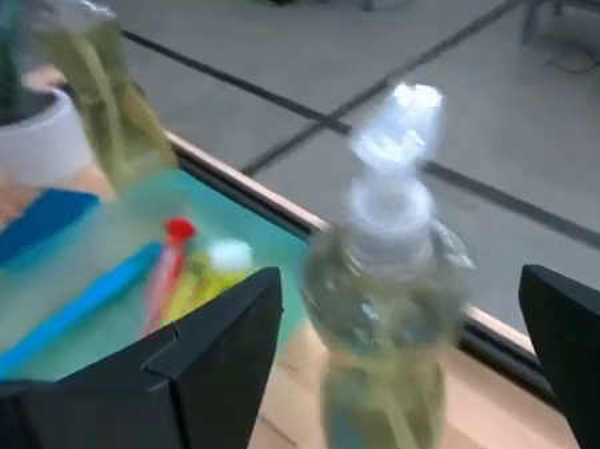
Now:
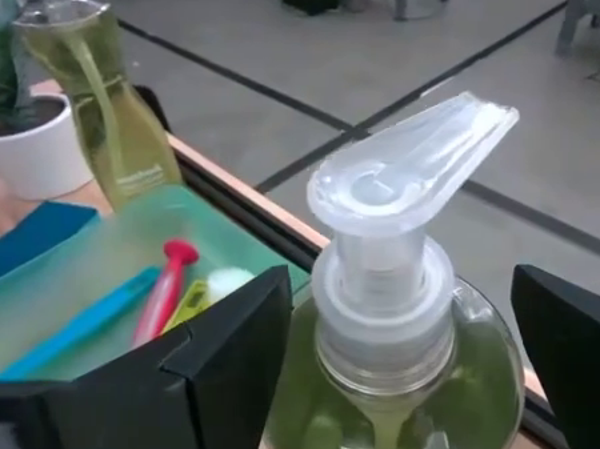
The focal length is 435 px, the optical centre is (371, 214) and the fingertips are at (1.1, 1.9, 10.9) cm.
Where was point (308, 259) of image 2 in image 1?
[301, 232]
